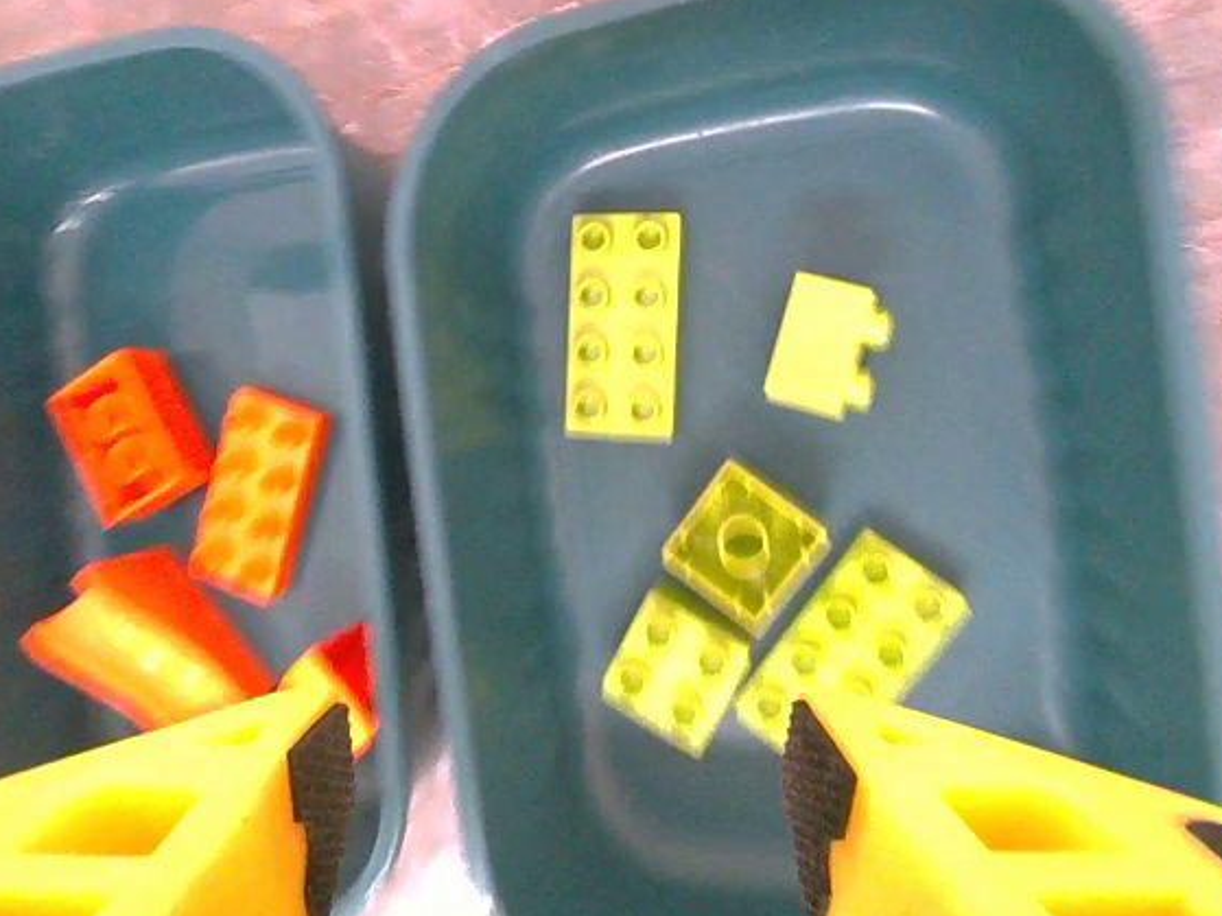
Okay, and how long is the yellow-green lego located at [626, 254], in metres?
0.064 metres, roughly.
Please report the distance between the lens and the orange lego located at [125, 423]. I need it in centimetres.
27.6 centimetres from the camera.
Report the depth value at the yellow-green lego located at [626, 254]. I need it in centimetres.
24.2 centimetres, roughly.
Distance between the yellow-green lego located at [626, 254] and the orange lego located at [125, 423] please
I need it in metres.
That's roughly 0.171 metres.
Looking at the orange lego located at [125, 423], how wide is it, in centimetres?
It's about 4.0 centimetres across.
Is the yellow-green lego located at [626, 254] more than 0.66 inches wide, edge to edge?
Yes.
